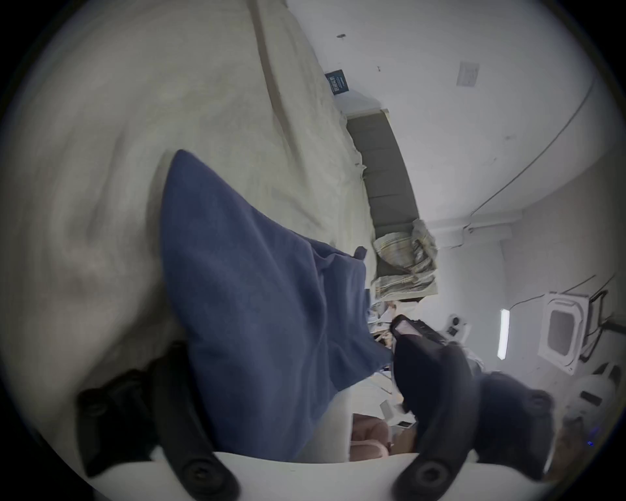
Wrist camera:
Operator: What depth does the camera see pixel x=400, y=176 at? Give it in centimeters. Roughly is fine. Format: JSON
Robot: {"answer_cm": 87}
Operator: What depth does the camera see pixel x=297, y=173 at? Give it in centimeters. Roughly is fine. Format: JSON
Robot: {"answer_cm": 20}
Operator: What depth does the camera see pixel x=400, y=107 at? Give it in centimeters. Roughly is fine. Format: JSON
Robot: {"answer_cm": 98}
Operator: What depth does the camera see pixel x=283, y=209 at? Give it in centimeters. Roughly is fine. Format: JSON
Robot: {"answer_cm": 17}
Operator: What depth does the camera see pixel x=253, y=198 at? Give it in centimeters. Roughly is fine. Format: JSON
Robot: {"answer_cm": 13}
Operator: What depth does the camera see pixel x=460, y=275 at? Give it in centimeters. Roughly is fine. Format: JSON
Robot: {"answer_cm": 401}
